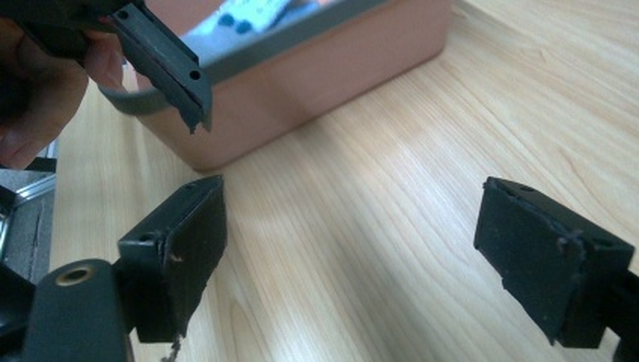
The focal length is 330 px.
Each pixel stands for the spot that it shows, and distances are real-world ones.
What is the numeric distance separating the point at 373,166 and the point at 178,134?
135mm

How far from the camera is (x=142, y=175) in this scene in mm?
274

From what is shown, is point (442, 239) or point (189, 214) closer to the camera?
point (189, 214)

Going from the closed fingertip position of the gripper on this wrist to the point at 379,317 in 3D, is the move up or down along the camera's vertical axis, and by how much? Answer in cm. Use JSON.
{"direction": "down", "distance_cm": 6.7}

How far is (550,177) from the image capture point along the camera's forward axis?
19.9 centimetres

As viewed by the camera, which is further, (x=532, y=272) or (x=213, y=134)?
(x=213, y=134)

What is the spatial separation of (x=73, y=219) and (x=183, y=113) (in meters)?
0.215

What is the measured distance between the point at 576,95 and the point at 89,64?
28.8cm

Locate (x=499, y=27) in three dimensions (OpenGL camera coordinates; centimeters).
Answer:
(15.7, 13.3, -28.3)

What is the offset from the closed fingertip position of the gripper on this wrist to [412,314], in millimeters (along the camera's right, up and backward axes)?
(41, -65, -61)

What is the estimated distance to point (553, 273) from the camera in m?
0.067

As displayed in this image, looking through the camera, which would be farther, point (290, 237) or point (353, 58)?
point (353, 58)

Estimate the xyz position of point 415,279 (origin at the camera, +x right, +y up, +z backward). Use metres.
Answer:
(0.054, -0.056, -0.183)

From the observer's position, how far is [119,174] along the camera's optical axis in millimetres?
280

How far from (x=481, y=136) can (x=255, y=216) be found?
166 millimetres

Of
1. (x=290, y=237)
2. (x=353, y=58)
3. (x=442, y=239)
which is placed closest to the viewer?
(x=442, y=239)

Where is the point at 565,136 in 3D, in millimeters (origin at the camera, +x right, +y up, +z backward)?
(161, 29, -212)

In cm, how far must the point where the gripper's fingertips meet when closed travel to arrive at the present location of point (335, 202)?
11.0

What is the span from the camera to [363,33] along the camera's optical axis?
0.224 m

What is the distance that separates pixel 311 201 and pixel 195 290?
0.506 feet

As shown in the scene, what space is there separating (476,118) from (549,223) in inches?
7.37

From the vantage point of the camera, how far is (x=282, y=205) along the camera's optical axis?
0.230m

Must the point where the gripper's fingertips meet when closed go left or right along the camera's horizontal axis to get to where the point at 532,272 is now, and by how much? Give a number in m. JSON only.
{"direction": "right", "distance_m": 0.040}

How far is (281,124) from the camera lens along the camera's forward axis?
0.836ft

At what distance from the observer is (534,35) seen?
0.268 m

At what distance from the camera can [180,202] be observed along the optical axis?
0.076 metres

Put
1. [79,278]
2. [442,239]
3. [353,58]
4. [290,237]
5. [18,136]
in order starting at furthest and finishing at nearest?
[353,58]
[290,237]
[442,239]
[18,136]
[79,278]
